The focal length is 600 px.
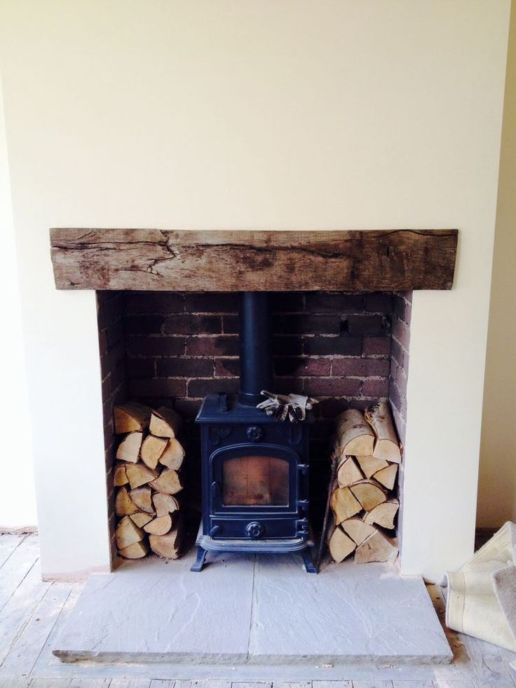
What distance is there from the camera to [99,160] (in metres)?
2.09

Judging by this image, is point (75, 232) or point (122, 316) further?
point (122, 316)

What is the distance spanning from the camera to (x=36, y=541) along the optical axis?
8.88ft

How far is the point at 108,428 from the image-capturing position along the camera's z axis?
7.73 ft

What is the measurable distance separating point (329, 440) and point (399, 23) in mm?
1628

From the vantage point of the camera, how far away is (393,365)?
2.52m

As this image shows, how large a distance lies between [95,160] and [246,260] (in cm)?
63

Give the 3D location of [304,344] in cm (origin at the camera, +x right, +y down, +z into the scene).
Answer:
(20, 0, 259)

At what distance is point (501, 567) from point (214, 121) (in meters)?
1.90

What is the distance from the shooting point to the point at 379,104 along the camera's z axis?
2037 mm

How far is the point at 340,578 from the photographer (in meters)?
2.35

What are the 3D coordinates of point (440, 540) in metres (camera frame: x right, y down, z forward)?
(0.71, 0.76, 2.32)

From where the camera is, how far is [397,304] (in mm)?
2488

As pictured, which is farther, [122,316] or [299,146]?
[122,316]

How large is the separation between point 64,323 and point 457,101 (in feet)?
5.21

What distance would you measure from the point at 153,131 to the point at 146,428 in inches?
45.2

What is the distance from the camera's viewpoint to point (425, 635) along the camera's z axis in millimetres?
2035

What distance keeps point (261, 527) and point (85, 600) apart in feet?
2.33

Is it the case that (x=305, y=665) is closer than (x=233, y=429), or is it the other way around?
(x=305, y=665)

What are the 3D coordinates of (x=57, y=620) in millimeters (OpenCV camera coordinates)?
(-735, 1010, 2195)

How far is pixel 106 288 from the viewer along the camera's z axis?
216cm
